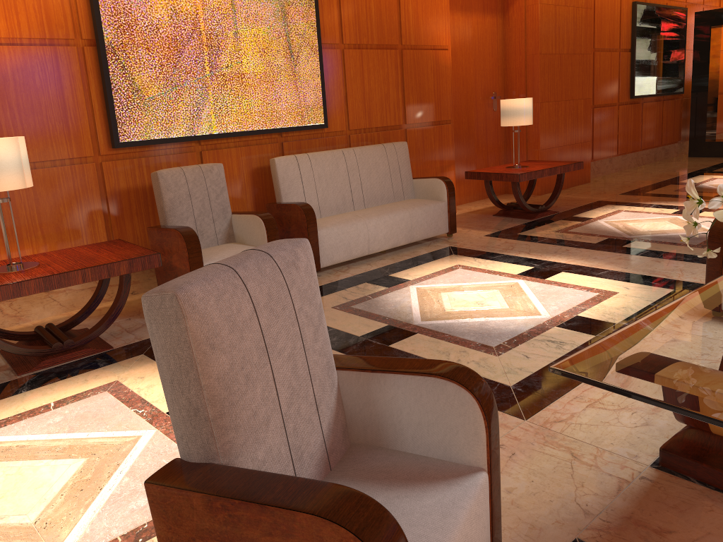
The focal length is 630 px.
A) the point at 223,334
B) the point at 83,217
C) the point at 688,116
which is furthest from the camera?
the point at 688,116

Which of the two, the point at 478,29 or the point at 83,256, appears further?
the point at 478,29

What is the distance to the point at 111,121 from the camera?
447 centimetres

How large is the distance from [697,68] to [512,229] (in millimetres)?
7030

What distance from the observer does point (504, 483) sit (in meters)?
2.16

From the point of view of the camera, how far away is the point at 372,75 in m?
6.17

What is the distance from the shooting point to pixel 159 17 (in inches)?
182

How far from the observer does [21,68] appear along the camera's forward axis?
161 inches

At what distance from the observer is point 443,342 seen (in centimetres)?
346

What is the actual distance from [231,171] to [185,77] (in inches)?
33.0

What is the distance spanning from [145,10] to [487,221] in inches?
155

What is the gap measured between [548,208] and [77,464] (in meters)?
5.62

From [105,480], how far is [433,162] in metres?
5.24

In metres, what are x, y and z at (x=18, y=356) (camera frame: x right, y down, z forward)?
(-2.01, 0.65, 3.67)

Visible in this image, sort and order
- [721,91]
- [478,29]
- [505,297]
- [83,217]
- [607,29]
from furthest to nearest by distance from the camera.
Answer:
[721,91] → [607,29] → [478,29] → [83,217] → [505,297]

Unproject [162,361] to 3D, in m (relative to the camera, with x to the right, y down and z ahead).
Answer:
(-0.43, 0.25, 1.33)

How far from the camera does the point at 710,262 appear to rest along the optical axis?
3468 mm

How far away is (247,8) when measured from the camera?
510cm

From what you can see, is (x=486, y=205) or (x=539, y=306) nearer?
(x=539, y=306)

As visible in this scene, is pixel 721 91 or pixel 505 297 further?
pixel 721 91

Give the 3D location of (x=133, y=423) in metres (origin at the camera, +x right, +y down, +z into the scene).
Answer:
(-1.01, 0.79, 2.78)

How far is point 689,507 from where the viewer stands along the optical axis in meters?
1.97

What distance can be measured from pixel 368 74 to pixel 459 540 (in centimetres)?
528
